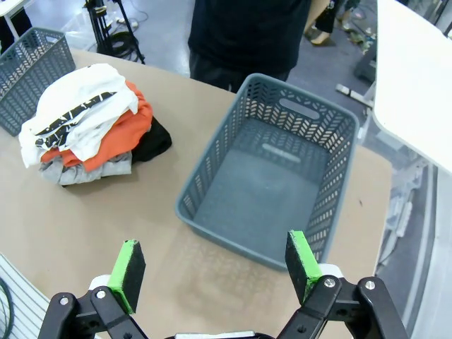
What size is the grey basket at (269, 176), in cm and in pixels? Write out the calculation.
Real size ≈ 22.1 cm
Opposite edges: (210, 144), (341, 202)
Size in pixels = √((341 - 210)² + (202 - 144)²) = 143 px
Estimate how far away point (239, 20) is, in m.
0.575
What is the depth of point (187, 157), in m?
0.515
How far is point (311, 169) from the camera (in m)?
0.513
